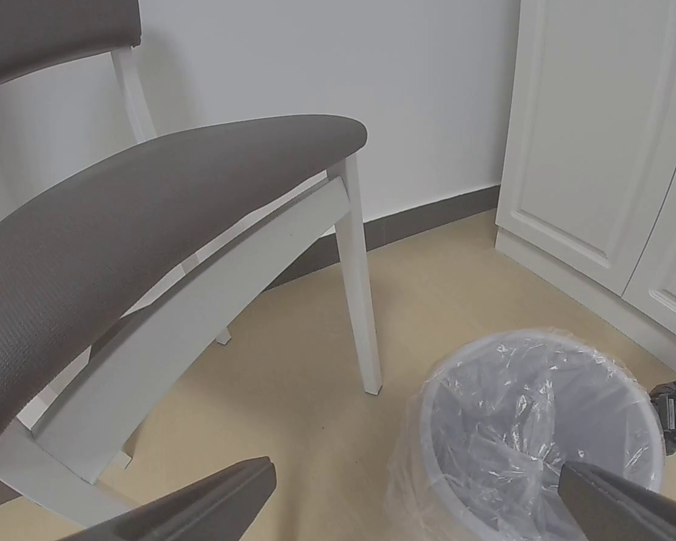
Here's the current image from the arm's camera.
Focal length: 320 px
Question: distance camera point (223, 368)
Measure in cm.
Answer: 64.6

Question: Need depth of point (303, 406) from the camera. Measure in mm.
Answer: 540

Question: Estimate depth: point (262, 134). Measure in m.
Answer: 0.274

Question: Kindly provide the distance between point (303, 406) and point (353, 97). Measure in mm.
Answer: 673

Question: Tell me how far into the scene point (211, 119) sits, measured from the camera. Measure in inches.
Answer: 24.0

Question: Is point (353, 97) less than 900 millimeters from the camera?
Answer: yes

